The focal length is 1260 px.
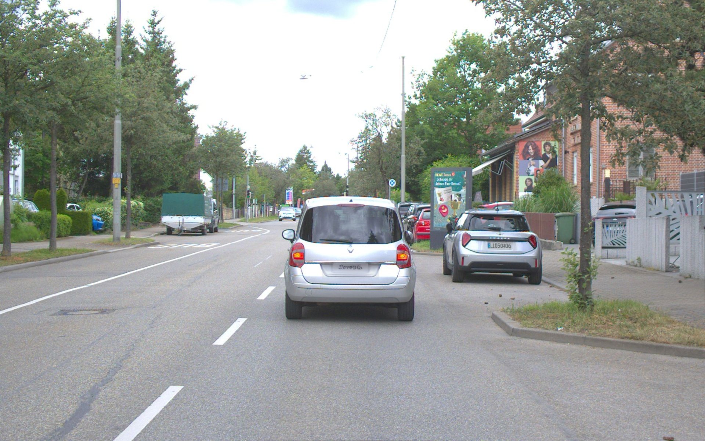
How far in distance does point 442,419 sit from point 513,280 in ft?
55.0

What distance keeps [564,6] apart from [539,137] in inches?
1949

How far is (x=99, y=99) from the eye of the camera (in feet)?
117

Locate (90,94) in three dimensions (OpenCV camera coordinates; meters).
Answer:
(-7.40, -3.43, 35.88)

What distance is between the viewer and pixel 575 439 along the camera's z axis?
8.39m

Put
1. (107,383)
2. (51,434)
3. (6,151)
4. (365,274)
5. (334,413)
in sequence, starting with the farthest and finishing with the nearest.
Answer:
1. (6,151)
2. (365,274)
3. (107,383)
4. (334,413)
5. (51,434)

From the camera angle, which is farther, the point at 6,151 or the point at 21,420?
the point at 6,151

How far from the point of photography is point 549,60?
54.1ft

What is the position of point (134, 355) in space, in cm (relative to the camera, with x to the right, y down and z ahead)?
(-218, 140, 1275)

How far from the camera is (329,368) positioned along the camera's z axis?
38.5 ft

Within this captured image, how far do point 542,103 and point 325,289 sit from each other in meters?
3.89

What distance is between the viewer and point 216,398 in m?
9.91

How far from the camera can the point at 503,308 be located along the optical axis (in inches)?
731

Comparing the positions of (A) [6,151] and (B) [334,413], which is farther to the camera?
(A) [6,151]

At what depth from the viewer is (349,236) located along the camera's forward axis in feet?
49.6

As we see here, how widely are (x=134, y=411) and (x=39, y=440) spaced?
1259 mm

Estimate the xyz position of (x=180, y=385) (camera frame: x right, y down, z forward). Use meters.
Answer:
(-1.43, 1.42, 10.57)

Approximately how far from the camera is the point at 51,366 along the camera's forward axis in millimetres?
11694

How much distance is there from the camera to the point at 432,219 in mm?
43025

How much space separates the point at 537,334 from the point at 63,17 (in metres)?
19.6

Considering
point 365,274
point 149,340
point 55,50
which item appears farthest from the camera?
point 55,50

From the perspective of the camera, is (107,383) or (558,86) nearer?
(107,383)

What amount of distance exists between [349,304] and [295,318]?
175 cm
